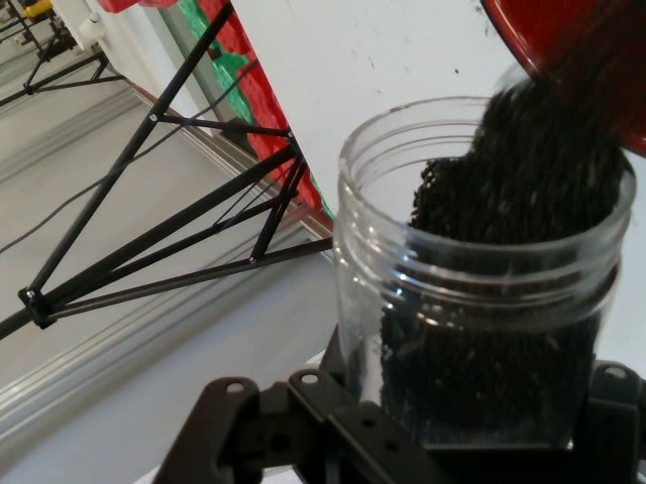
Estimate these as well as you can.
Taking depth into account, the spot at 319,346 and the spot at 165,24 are 69.0 cm apart.
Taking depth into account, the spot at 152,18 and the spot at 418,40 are 91.1 cm apart.
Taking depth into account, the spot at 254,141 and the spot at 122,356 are 48.9 cm apart.
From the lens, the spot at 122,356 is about 108.2 cm away.
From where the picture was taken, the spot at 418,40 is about 39.7 cm away.
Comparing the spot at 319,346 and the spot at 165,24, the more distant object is the spot at 165,24.
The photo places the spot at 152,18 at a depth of 116.8 cm.
